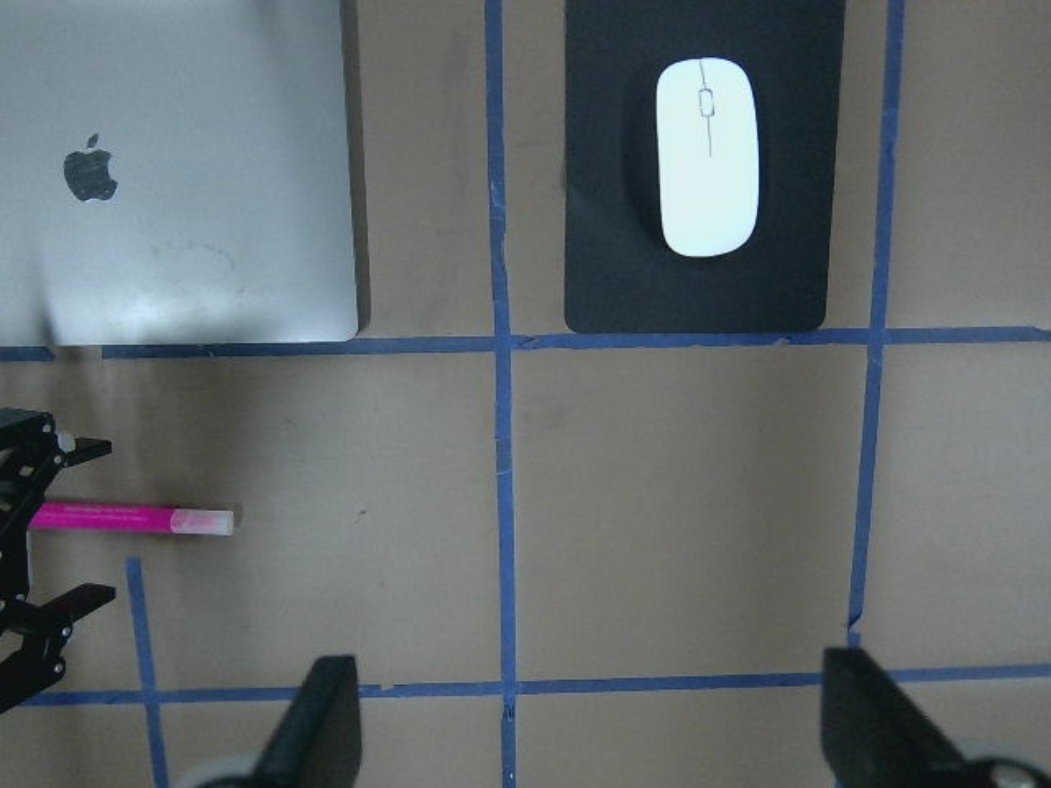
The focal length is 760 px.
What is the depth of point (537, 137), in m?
0.459
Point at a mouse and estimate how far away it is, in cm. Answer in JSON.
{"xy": [706, 99], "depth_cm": 43.7}
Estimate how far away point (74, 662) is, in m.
0.519
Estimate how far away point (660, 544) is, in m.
0.513
